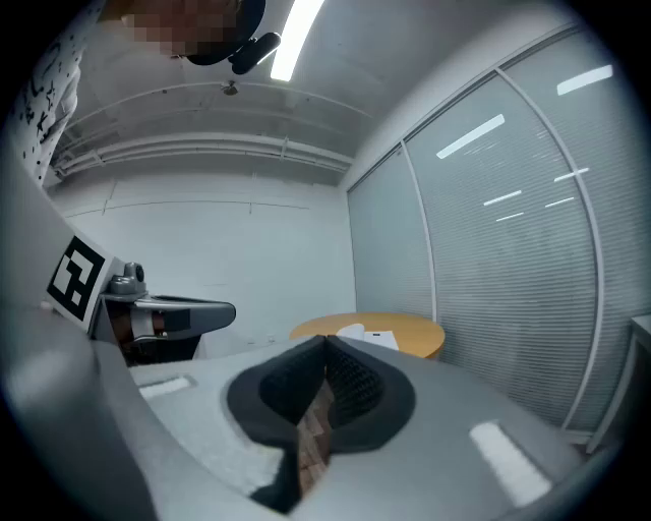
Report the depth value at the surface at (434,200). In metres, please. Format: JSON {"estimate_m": 1.03}
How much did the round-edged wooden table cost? Can't tell from the photo.
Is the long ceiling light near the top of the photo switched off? No, it's lit.
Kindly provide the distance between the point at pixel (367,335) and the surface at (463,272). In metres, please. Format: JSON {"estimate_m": 0.78}
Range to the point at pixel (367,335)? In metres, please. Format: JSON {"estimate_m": 0.82}
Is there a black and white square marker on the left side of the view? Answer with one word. Yes
